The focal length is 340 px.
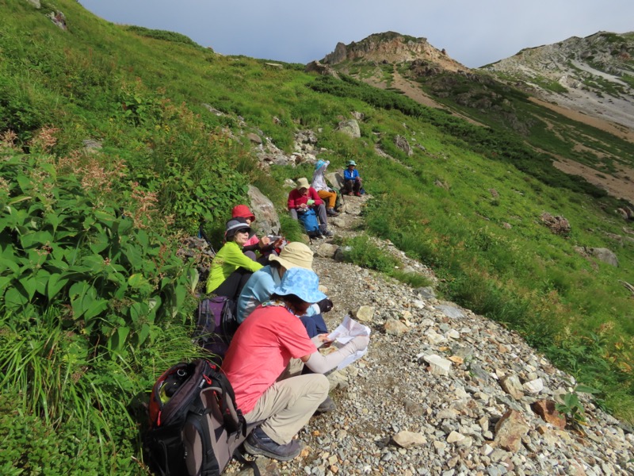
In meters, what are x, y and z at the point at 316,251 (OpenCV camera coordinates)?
(-0.01, 0.32, 7.64)

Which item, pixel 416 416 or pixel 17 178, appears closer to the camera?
pixel 17 178

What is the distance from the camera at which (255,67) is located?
1006 inches

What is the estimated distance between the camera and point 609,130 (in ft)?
175

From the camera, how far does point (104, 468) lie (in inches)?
82.8

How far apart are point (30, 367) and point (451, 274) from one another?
7425 mm

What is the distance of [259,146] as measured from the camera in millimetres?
11922

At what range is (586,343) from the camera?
6.43 meters

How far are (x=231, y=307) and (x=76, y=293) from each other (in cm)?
161

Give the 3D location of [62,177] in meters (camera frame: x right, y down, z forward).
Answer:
(-2.33, -0.56, 3.07)

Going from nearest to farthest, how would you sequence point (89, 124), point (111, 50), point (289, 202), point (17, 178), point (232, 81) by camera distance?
point (17, 178) < point (89, 124) < point (289, 202) < point (111, 50) < point (232, 81)

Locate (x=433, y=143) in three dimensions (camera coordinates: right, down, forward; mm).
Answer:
(7703, -6241, 22094)

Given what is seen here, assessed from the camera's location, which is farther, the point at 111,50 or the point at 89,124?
the point at 111,50

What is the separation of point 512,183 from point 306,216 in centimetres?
1796

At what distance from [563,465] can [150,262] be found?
4.17 metres

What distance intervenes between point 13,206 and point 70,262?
654 millimetres

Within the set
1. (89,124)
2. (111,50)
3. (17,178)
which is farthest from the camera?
(111,50)

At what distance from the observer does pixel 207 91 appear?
1372cm

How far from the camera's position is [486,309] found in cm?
628

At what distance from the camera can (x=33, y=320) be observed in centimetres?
238

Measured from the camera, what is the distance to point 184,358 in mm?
2996

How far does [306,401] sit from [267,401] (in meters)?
0.35
